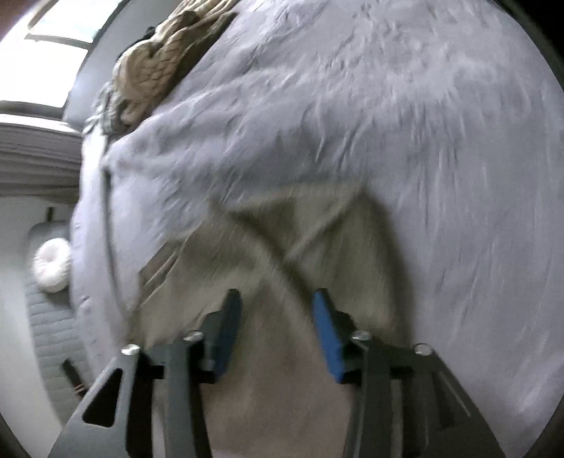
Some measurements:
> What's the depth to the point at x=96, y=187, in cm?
50.2
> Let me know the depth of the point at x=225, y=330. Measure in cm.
8.1
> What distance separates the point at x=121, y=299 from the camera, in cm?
37.1
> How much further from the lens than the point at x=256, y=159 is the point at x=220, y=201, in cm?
2.9
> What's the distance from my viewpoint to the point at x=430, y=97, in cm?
9.6
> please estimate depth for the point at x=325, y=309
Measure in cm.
9.1
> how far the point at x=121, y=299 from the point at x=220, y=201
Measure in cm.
36.7
